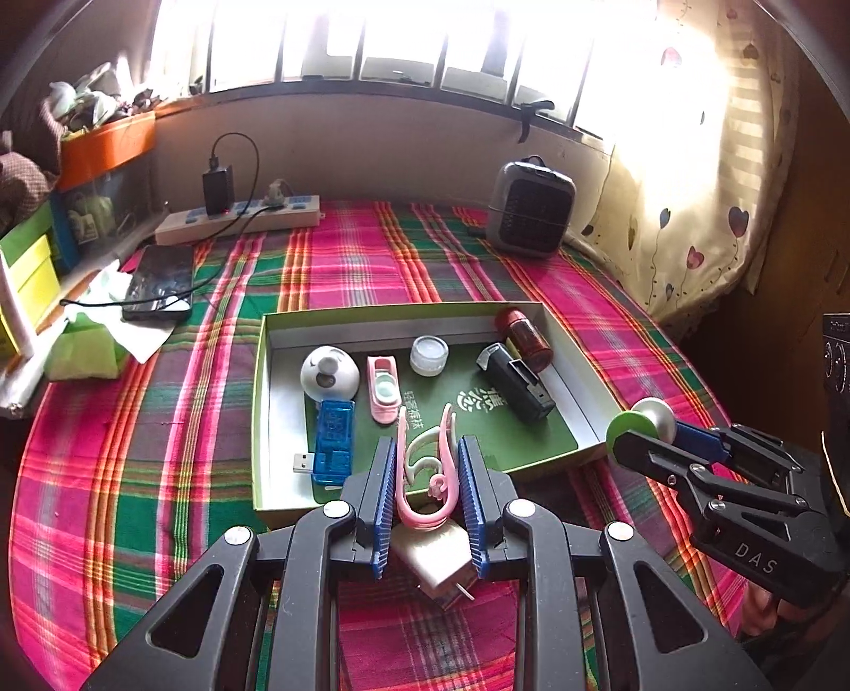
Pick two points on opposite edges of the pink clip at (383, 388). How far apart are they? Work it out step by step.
Actual span ≈ 4.7 cm
Edge pixels: (380, 356), (387, 424)
Span in the image = √((387 − 380)² + (424 − 356)²) = 68 px
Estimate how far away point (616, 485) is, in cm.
20.3
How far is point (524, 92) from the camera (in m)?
0.438
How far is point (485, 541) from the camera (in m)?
0.071
